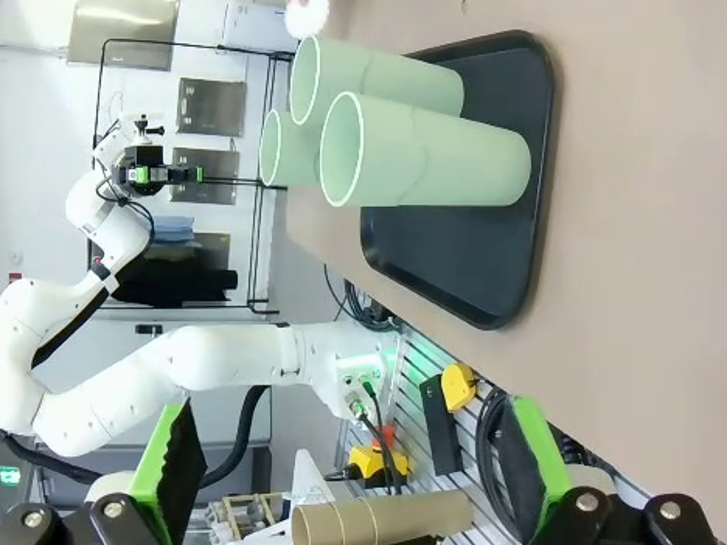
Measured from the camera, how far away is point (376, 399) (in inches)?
38.12

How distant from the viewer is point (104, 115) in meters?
3.80

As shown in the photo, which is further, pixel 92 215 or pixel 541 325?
pixel 92 215

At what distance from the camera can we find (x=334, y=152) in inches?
17.71

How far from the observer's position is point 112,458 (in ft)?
13.96

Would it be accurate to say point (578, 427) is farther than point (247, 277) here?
No

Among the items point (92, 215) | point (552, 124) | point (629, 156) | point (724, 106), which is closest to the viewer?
point (724, 106)

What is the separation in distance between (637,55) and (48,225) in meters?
4.33

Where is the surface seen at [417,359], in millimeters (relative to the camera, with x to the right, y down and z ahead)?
(88, 143, 917)

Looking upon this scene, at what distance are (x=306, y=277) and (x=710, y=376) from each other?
351.5 centimetres

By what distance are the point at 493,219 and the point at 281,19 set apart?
12.982 feet

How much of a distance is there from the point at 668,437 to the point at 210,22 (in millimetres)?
4350

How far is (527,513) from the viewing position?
0.382 feet

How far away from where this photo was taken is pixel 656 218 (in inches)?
13.16

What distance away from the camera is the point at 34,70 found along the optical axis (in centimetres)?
352.7

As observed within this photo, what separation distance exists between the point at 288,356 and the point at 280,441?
12.051 feet

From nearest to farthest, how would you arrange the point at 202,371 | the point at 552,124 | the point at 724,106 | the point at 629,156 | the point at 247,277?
the point at 724,106 < the point at 629,156 < the point at 552,124 < the point at 202,371 < the point at 247,277

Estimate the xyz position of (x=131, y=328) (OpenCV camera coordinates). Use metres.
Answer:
(-1.786, 0.439, 4.089)

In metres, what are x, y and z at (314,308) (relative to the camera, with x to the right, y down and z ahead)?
(-0.314, 0.231, 3.616)

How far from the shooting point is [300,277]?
3895 mm

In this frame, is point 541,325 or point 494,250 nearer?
point 541,325

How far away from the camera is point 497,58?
0.48 m

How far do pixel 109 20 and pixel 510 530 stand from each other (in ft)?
13.99
